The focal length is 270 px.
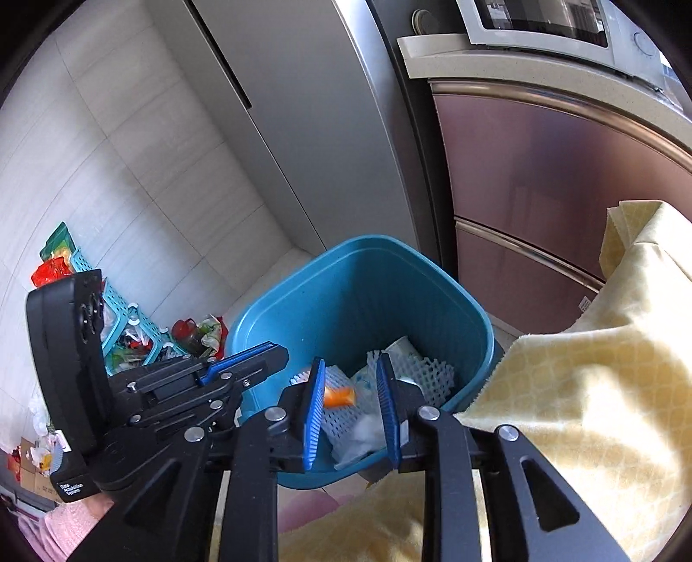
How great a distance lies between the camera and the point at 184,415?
10.3 centimetres

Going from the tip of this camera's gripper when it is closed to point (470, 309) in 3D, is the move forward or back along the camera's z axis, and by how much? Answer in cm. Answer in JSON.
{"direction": "forward", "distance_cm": 5.0}

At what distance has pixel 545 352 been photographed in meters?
0.100

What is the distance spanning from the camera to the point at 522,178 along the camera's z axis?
0.351m

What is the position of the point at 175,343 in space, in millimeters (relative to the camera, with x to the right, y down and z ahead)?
(-838, 210, 1088)

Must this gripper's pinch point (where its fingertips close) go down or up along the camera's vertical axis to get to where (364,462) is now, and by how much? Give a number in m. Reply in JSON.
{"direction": "down", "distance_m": 0.062}

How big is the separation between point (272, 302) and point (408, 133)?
40.3 centimetres

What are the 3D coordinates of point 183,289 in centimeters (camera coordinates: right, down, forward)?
(-81.6, -5.2, 113.6)

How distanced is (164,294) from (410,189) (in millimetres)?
1185

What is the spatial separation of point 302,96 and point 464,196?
0.411m

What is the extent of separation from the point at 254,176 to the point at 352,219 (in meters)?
0.589

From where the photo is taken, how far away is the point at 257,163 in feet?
2.912

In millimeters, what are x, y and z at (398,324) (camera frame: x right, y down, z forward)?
(62, 30, 320)

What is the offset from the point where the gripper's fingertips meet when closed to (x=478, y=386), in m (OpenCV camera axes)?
(0.079, 0.017, 0.015)

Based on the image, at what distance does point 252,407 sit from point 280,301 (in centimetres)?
11.4

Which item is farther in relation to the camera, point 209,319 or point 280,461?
point 209,319

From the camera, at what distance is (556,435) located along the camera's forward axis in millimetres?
70

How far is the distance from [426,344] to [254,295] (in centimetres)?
119.9

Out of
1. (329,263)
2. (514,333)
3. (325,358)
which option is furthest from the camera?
(514,333)

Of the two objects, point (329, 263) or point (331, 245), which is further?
point (331, 245)

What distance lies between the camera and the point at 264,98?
521 mm

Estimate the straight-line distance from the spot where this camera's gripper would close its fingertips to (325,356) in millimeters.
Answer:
214

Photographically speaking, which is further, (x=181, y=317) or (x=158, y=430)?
(x=181, y=317)

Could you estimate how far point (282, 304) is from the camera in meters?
0.271

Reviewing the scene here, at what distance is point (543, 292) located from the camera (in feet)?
1.608

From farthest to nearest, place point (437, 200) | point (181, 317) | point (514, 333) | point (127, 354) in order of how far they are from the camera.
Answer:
point (181, 317), point (127, 354), point (514, 333), point (437, 200)

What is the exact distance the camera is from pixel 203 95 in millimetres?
696
